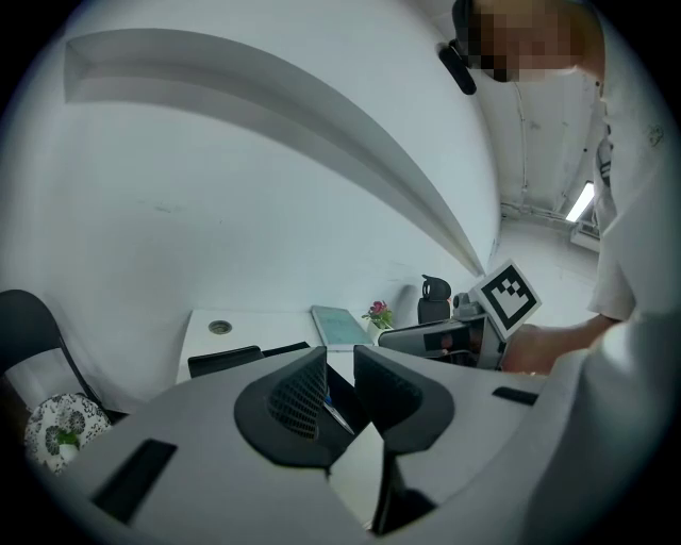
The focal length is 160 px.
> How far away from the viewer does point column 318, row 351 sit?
It's roughly 9.9 cm from the lens.
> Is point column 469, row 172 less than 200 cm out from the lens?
yes
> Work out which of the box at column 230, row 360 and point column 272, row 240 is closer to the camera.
The box at column 230, row 360 is closer.
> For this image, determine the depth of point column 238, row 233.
The depth is 42.5 cm.
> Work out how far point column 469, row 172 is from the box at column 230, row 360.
It's about 166.0 cm.
